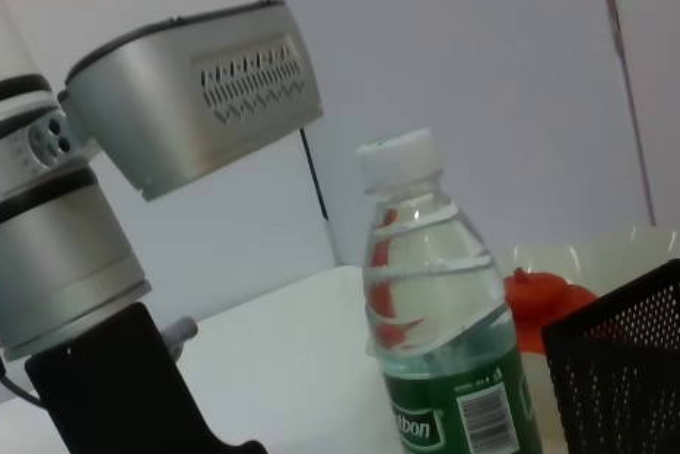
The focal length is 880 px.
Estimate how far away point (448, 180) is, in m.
0.749
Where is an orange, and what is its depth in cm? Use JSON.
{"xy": [539, 295], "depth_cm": 48.3}
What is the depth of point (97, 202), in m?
0.281
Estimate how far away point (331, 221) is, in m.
0.940
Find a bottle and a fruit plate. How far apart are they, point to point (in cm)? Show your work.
Bottle: at (453, 378), depth ≈ 36.4 cm
Fruit plate: at (617, 251), depth ≈ 56.7 cm
Difference across the image ≈ 16.3 cm
Depth difference = 56.7 − 36.4 = 20.3 cm
Distance = √(difference across the image² + depth difference²) = √(16.3² + 20.3²) = 26.0 cm
